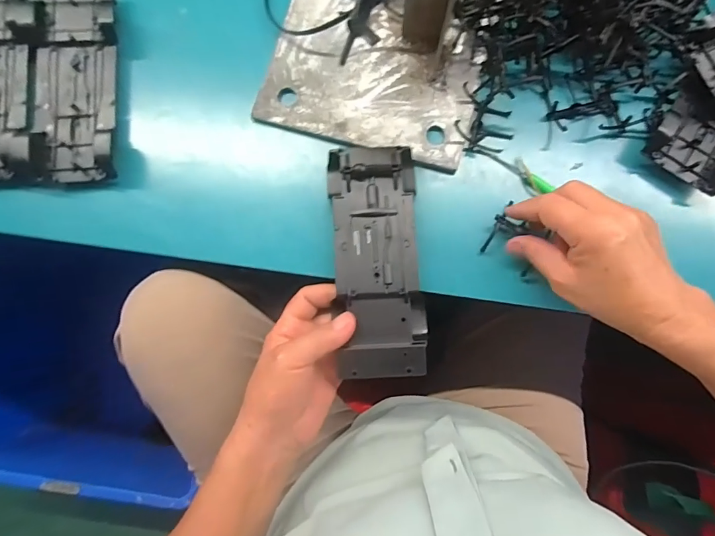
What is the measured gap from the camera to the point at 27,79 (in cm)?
39.3

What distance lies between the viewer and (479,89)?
378mm

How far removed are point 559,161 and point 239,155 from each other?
11.67 inches

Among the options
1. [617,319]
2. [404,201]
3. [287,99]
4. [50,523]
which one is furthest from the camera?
[50,523]

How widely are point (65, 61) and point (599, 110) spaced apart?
1.595 feet

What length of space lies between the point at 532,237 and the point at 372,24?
26.1 cm

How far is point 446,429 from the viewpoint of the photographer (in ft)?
1.178

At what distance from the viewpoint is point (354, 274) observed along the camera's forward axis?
338 mm

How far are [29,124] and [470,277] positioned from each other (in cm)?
41.4

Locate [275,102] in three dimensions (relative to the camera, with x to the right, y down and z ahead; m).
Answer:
(-0.075, -0.153, 0.386)

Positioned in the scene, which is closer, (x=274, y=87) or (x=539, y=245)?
(x=539, y=245)

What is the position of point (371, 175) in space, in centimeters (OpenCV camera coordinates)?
(1.2, -7.9, 34.9)

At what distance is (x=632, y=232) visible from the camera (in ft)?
0.885

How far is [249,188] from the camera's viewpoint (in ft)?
1.246

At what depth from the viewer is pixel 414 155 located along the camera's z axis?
368 millimetres

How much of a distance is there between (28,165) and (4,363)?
713mm

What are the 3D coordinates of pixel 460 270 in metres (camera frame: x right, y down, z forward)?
(0.092, 0.002, 0.363)

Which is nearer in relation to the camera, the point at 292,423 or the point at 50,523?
the point at 292,423

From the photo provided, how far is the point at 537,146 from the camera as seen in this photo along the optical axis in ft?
1.265

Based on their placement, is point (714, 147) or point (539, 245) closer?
point (539, 245)

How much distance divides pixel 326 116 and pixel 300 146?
3.8 centimetres

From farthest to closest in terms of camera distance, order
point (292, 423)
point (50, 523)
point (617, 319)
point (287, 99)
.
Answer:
point (50, 523)
point (287, 99)
point (292, 423)
point (617, 319)

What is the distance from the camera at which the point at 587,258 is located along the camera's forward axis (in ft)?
0.909
